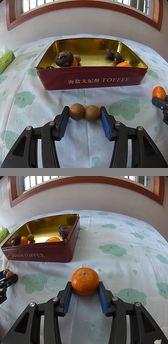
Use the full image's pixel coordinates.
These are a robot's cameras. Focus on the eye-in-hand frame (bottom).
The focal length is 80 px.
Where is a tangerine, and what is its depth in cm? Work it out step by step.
Location: (85, 281)
Endpoints: (71, 281), (99, 281)
Apparent span = 99 - 71 = 28 px
Physical span ≈ 3.9 cm
Distance from the camera = focal length · physical span / apparent span = 80 · 3.9 / 28 = 11.1 cm
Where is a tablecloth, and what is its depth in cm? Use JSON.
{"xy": [123, 266], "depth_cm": 15.3}
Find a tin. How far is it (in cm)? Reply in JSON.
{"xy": [39, 255], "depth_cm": 14.7}
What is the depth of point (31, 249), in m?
0.134
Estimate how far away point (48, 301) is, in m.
0.069
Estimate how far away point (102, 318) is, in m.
0.093
